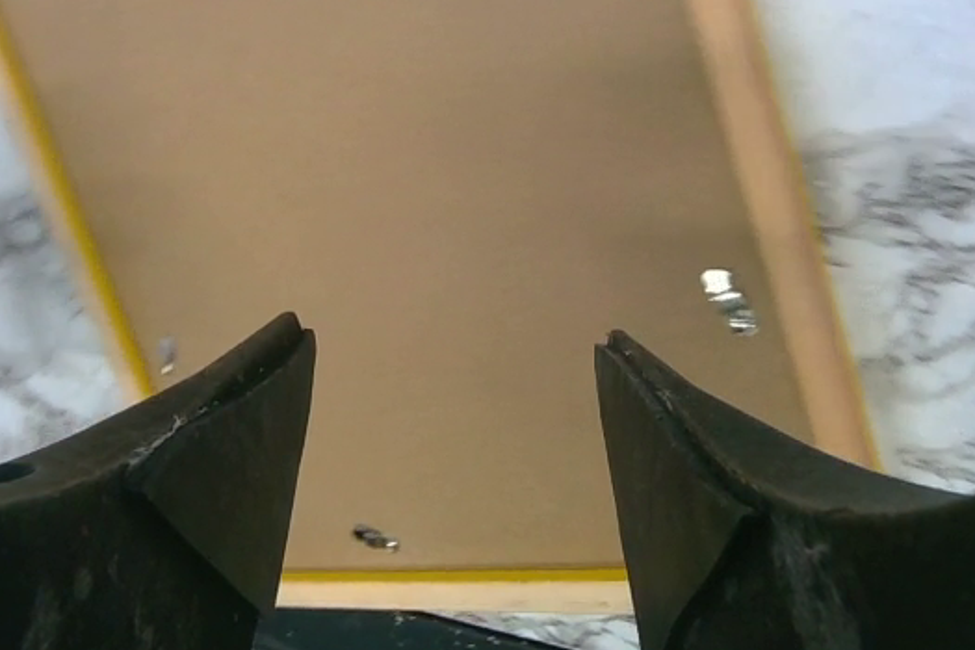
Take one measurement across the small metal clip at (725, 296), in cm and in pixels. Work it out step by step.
Real size ≈ 2.5 cm
Endpoints: (710, 270), (748, 335)
Size in pixels = sqrt((748 - 710)^2 + (335 - 270)^2) = 75 px
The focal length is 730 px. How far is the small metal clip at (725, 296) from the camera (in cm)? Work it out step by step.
Depth = focal length * real size / size in pixels = 730 * 2.5 / 75 = 24.3 cm
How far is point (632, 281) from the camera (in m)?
0.25
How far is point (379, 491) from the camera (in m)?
0.33
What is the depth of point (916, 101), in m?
0.21
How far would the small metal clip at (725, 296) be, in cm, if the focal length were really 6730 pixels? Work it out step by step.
Depth = focal length * real size / size in pixels = 6730 * 2.5 / 75 = 224.3 cm
